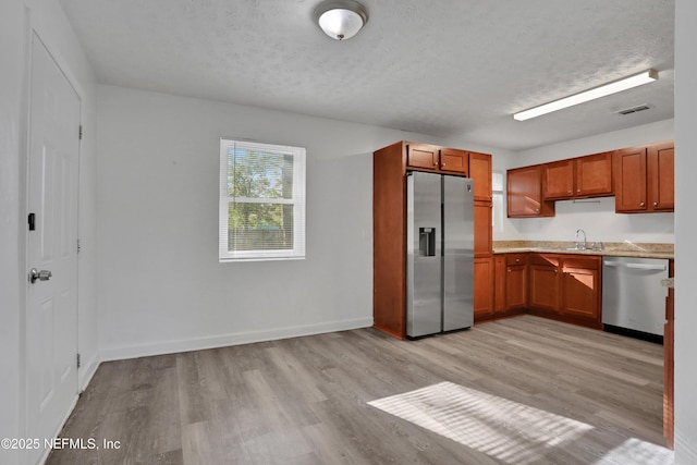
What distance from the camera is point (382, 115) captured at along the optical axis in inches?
166

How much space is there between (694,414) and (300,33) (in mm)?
2733

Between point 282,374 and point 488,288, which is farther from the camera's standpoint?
point 488,288

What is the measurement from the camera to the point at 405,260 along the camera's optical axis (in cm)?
403

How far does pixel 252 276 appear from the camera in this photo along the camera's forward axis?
3.84 meters

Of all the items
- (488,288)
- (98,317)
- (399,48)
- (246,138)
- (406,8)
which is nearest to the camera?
(406,8)

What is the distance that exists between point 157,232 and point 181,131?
102cm

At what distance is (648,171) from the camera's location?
4121 mm

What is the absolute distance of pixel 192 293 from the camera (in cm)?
358

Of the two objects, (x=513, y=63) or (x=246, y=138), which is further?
(x=246, y=138)

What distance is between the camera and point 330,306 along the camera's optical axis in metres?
4.25

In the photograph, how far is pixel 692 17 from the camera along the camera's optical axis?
1023 mm

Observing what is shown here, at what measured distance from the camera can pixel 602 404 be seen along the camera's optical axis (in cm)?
243

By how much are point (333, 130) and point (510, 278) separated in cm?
310

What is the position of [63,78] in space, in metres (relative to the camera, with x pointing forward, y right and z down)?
(2.23, -1.77, -0.95)

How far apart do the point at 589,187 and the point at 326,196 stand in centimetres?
349

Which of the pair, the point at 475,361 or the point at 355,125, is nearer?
the point at 475,361

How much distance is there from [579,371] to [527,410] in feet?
3.23

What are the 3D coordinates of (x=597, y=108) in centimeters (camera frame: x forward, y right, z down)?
(389, 270, -135)

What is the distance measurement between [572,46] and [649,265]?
2.69m

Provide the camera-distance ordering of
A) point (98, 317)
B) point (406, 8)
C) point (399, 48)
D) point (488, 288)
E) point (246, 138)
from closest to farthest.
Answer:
point (406, 8) < point (399, 48) < point (98, 317) < point (246, 138) < point (488, 288)

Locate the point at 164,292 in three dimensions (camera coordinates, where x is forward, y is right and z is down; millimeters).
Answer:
(3467, -1773, 579)

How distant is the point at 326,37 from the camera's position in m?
2.54
